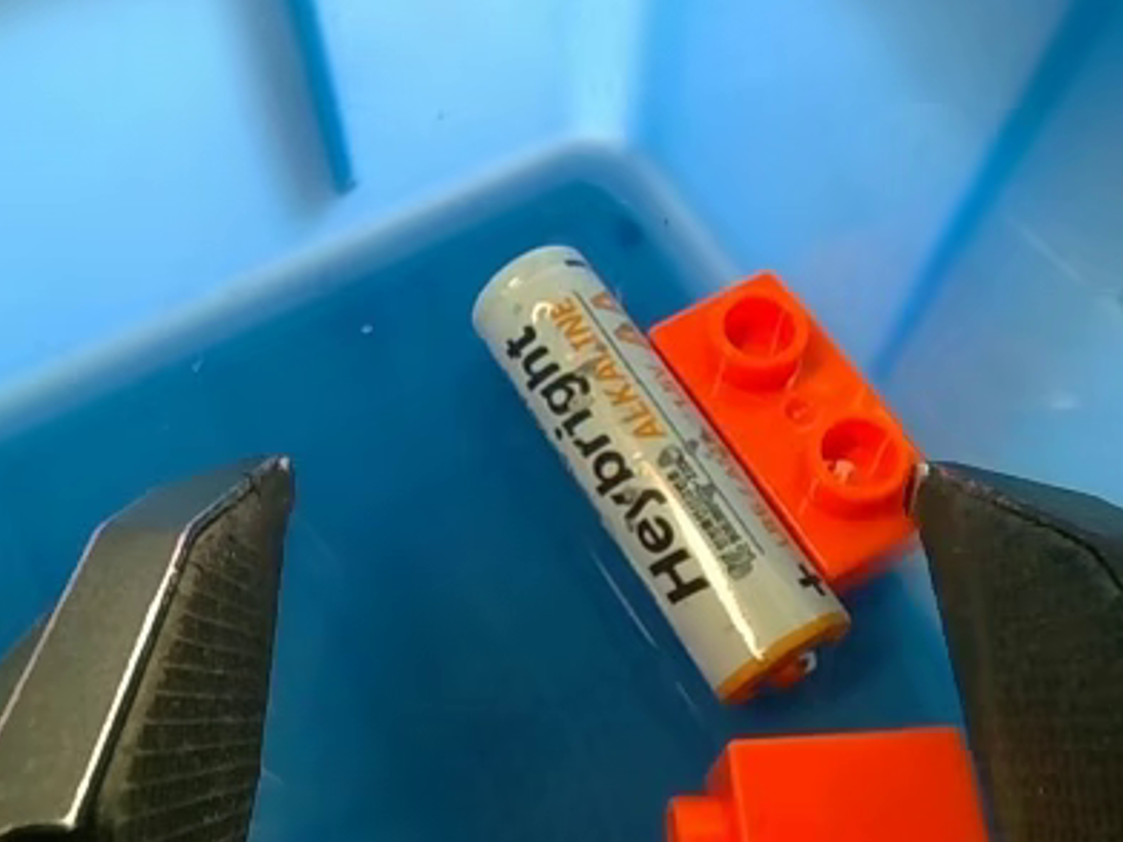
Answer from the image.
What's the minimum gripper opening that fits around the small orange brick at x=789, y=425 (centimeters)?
1.5 cm, roughly.
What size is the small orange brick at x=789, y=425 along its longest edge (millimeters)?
Around 32 mm, longest side.
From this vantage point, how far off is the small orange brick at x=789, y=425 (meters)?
About 0.115 m from the camera.
